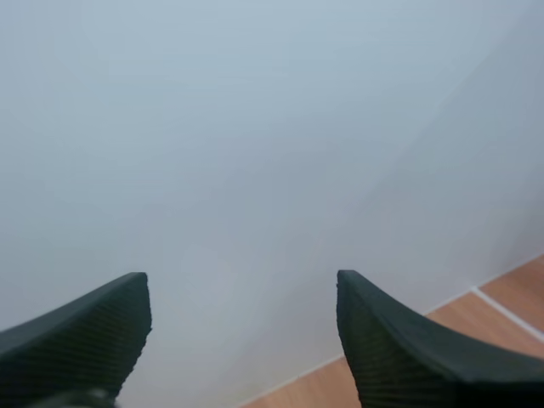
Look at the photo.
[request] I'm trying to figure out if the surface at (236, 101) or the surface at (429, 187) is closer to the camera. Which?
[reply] surface at (236, 101)
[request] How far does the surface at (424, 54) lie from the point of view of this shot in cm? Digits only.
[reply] 34.2
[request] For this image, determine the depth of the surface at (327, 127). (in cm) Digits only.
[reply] 33.9
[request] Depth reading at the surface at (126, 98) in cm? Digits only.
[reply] 25.9
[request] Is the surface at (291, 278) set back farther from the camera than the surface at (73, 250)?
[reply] Yes.
